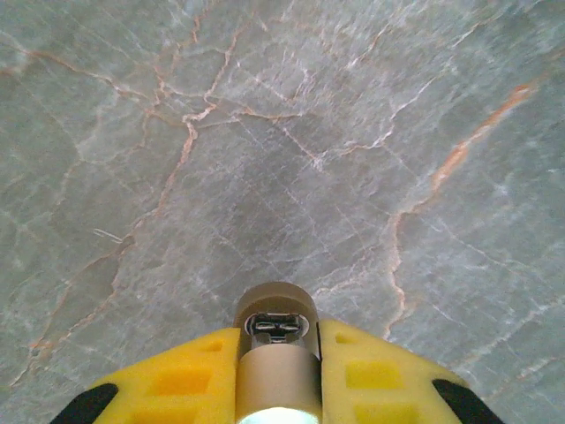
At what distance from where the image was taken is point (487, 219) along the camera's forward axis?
0.148m

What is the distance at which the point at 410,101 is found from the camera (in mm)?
137

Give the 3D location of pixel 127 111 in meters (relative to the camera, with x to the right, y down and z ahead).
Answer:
(-0.059, -0.040, 0.136)

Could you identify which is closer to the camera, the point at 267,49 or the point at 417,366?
the point at 417,366

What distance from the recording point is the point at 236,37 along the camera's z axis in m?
0.130

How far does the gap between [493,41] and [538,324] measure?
0.418ft

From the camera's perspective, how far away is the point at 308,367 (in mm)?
77

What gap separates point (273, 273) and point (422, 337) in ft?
0.252

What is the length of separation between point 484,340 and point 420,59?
12.9cm

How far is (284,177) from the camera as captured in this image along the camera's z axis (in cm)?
14.3

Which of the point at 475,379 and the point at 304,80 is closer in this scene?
the point at 304,80

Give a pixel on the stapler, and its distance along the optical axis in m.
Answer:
[276,375], 0.073 m

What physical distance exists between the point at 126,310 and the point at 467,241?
15.4 centimetres

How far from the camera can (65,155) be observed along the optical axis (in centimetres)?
13.9

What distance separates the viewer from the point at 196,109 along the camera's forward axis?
0.136 meters

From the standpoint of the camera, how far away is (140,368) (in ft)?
0.222

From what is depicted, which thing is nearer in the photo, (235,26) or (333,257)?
(235,26)

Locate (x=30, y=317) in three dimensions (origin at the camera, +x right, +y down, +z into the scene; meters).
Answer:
(-0.112, 0.047, 0.155)
